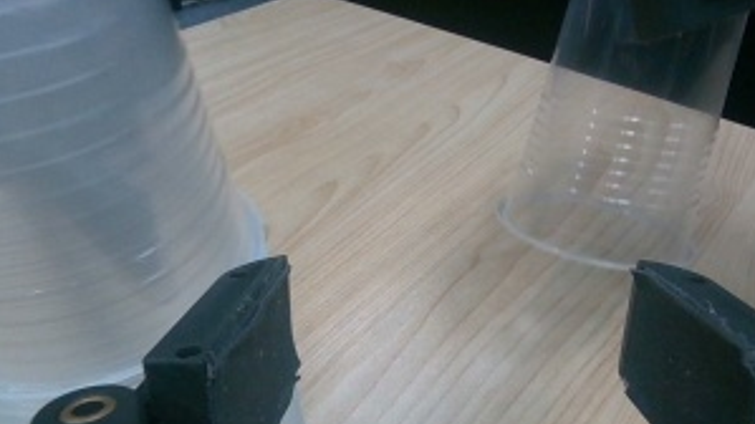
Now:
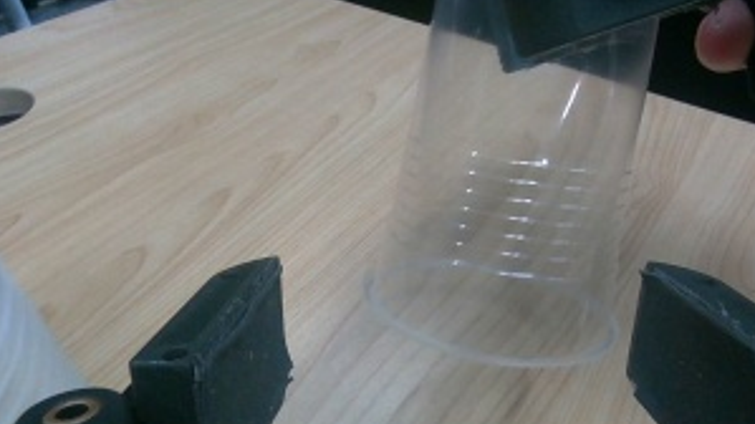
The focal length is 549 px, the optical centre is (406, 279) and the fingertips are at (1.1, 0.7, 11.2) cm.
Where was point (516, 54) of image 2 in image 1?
[637, 37]
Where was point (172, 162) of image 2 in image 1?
[285, 157]
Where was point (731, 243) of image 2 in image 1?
out of view
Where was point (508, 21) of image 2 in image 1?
[632, 12]
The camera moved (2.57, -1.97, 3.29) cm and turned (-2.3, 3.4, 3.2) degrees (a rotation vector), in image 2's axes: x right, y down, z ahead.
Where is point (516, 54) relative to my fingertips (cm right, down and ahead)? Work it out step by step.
Match in image 1: (637, 37)
Lens distortion: small
Without the rotation = (637, 37) rotated by (2.3, -3.4, -3.2) degrees = (589, 4)
Parallax in x = 589 - 516 = 73 px
Pixels from centre = 589 - 406 = 183 px
Depth = (focal length * move right - pixels from centre * move ahead) / parallax = (549 * 2.57 - 183 * 3.29) / 73 = (1410.93 - 602.07) / 73 = 808.86 / 73 = 11.1 cm
Right of the camera = (x - centre x) * depth / focal length = (516 - 406) * 11.1 / 549 = 2.2 cm
Down from the camera = (y - centre y) * depth / focal length = (54 - 279) * 11.1 / 549 = -4.5 cm
Offset = (right, down, depth) - fingertips = (2.2, -4.5, 11.1) - (1.1, 0.7, 11.2) = (1.1, -5.2, -0.1) cm
Is that point where the fingertips would close? no
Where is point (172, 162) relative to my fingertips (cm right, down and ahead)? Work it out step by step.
Match in image 1: (285, 157)
Lens distortion: small
Without the rotation = (285, 157) rotated by (2.3, -3.4, -3.2) degrees = (242, 140)
Parallax in x = 242 - 172 = 70 px
Pixels from centre = 242 - 406 = -164 px
Depth = (focal length * move right - pixels from centre * move ahead) / parallax = (549 * 2.57 - (-164) * 3.29) / 70 = (1410.93 - (-539.56)) / 70 = 1950.49 / 70 = 27.9 cm
Right of the camera = (x - centre x) * depth / focal length = (172 - 406) * 27.9 / 549 = -11.9 cm
Down from the camera = (y - centre y) * depth / focal length = (162 - 279) * 27.9 / 549 = -5.9 cm
Offset = (right, down, depth) - fingertips = (-11.9, -5.9, 27.9) - (1.1, 0.7, 11.2) = (-13.0, -6.6, 16.7) cm
Is that point where the fingertips would close? no
